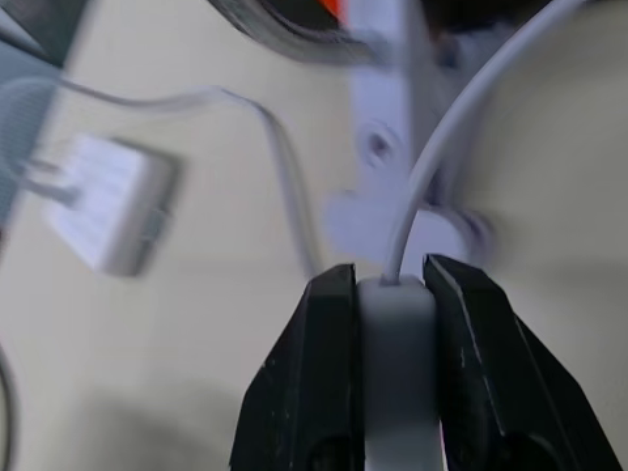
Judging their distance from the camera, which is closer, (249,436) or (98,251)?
(249,436)

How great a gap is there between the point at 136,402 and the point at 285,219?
15.1cm

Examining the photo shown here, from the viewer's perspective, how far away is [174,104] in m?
0.403

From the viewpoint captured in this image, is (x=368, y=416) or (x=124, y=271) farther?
(x=124, y=271)

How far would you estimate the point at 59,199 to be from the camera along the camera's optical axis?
41.8 cm

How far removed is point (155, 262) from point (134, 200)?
0.043 meters

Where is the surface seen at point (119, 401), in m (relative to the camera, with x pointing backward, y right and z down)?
(-0.329, -0.121, 0.104)

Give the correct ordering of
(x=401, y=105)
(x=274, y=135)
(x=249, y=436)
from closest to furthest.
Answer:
(x=249, y=436), (x=401, y=105), (x=274, y=135)

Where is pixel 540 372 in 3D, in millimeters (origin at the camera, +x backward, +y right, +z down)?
(-64, 29, 17)

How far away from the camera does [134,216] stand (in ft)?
1.142

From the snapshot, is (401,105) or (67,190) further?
(67,190)

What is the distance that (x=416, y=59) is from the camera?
162 millimetres

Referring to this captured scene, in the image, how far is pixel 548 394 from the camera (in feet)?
0.204

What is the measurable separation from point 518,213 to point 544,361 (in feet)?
0.398

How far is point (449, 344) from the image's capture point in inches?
3.01

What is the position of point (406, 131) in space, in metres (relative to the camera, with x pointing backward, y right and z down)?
(-0.169, 0.030, -0.034)

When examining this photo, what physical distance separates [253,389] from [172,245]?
0.291m

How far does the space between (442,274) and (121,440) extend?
0.960ft

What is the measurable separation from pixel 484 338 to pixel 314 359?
0.074 ft

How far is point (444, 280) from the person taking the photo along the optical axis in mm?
82

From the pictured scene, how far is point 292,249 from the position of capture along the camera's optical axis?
25.7 centimetres

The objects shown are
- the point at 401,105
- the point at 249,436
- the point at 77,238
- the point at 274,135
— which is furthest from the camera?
the point at 77,238

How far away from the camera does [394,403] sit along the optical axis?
0.263 feet
